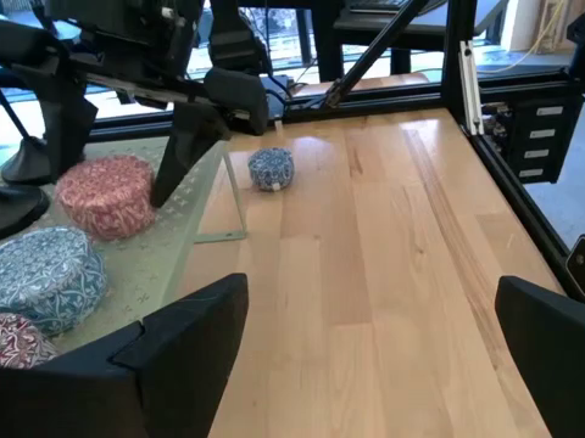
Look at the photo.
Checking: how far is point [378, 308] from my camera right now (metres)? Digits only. 0.381
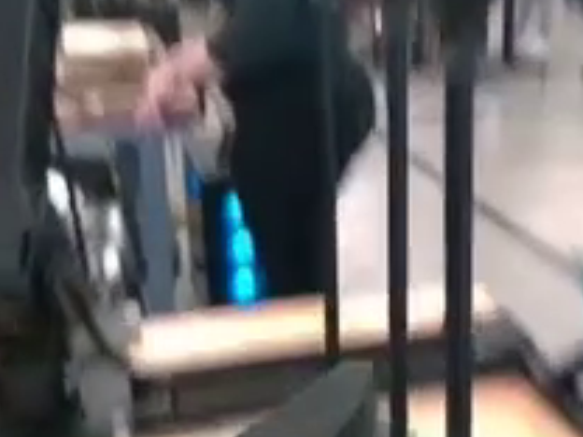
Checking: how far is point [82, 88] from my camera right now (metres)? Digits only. 2.025
